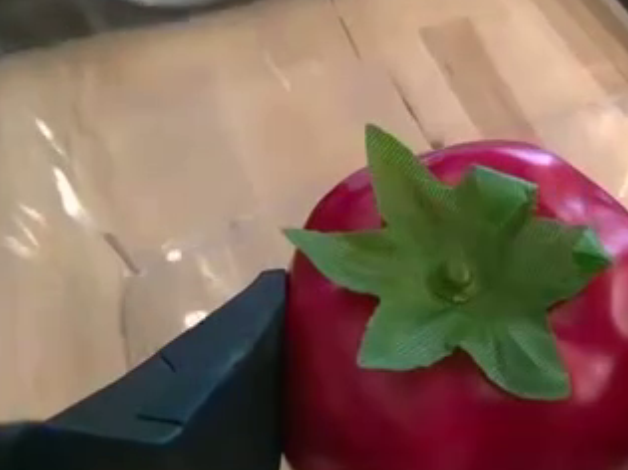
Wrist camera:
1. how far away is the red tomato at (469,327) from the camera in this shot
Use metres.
0.080 metres
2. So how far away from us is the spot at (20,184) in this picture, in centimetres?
25.3 centimetres
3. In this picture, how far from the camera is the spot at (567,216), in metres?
0.085 metres
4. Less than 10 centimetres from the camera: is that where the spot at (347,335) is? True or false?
true
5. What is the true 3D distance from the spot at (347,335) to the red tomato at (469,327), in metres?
0.016 metres
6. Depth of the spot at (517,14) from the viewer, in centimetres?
27.0 centimetres
